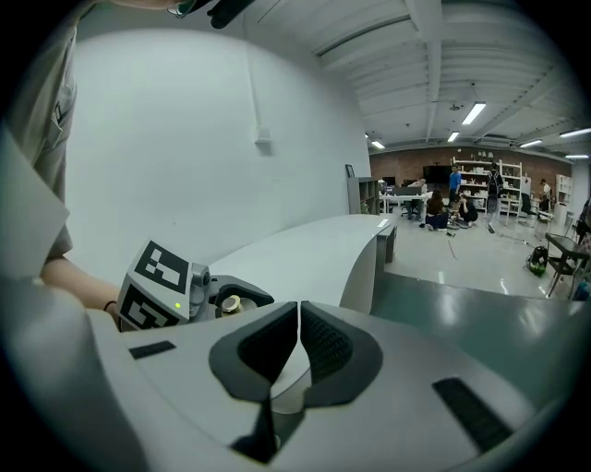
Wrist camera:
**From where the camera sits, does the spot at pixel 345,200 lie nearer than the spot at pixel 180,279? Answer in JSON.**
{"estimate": false}

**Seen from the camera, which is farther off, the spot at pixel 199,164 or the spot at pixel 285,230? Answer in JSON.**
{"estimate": "spot at pixel 285,230"}

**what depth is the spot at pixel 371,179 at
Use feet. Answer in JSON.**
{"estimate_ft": 5.6}

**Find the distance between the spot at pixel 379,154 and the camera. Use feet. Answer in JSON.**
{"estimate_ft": 15.5}

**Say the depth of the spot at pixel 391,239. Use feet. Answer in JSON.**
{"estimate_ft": 6.2}

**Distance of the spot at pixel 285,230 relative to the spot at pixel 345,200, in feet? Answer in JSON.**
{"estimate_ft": 3.0}

